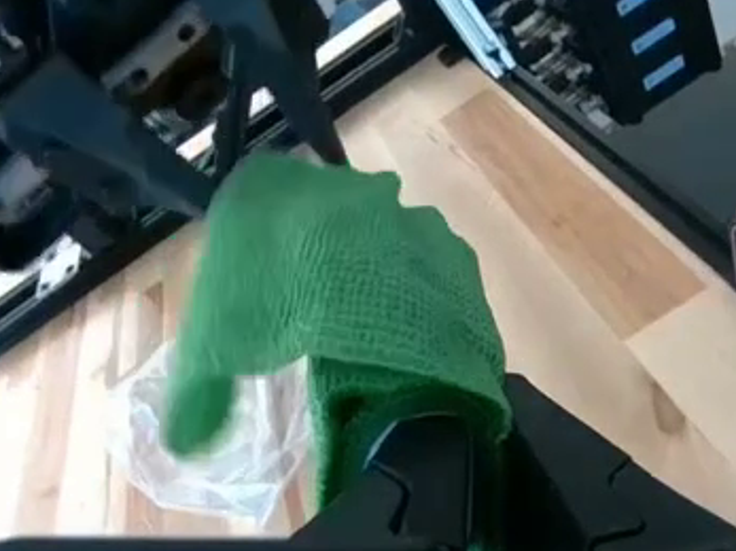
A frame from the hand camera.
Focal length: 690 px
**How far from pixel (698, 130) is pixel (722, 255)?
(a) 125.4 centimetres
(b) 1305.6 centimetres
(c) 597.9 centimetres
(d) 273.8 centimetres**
a

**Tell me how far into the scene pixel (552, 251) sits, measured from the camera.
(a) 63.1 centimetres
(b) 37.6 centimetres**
b

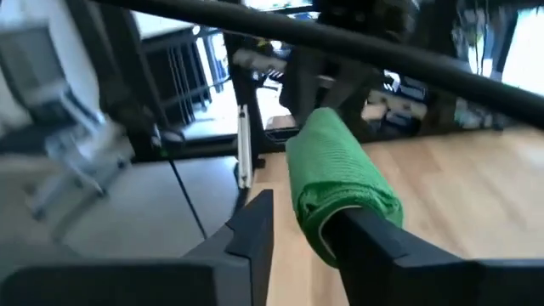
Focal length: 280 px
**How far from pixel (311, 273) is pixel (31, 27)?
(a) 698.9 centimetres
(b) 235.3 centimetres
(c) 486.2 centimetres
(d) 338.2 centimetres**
b

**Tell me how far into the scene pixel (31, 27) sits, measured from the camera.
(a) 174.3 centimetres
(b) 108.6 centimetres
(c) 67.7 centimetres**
a

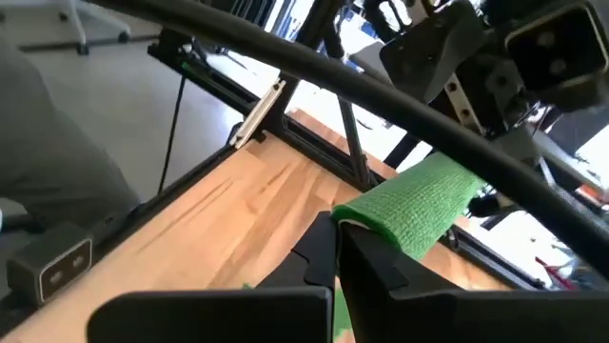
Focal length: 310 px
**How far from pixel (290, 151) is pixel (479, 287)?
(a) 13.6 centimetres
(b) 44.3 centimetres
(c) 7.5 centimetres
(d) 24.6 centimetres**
b

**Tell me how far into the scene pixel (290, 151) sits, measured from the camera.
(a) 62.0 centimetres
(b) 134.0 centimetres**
a

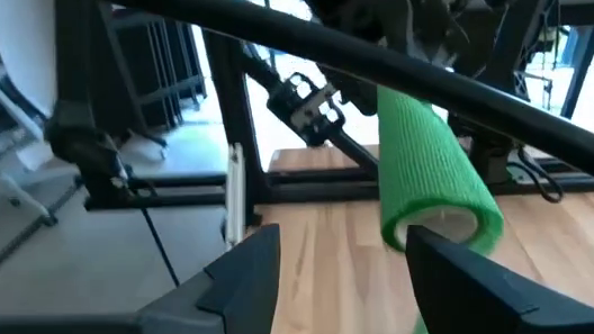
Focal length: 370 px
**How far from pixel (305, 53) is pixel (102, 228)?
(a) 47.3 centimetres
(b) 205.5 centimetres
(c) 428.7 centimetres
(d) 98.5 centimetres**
b

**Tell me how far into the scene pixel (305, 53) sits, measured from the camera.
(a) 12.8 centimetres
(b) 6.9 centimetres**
b

